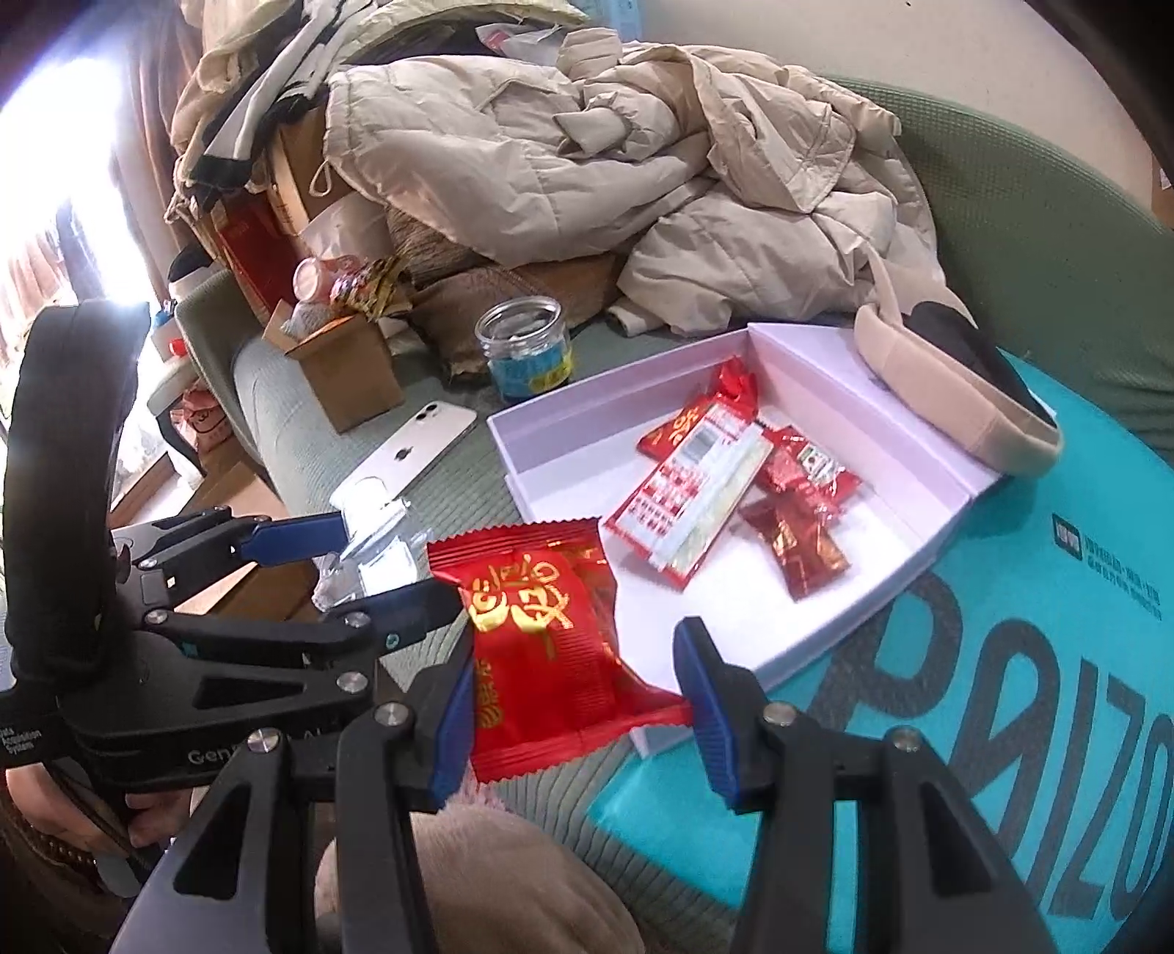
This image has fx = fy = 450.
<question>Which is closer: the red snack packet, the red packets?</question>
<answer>the red snack packet</answer>
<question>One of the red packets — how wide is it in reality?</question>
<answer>5 centimetres</answer>
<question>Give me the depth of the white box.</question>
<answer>25 centimetres</answer>
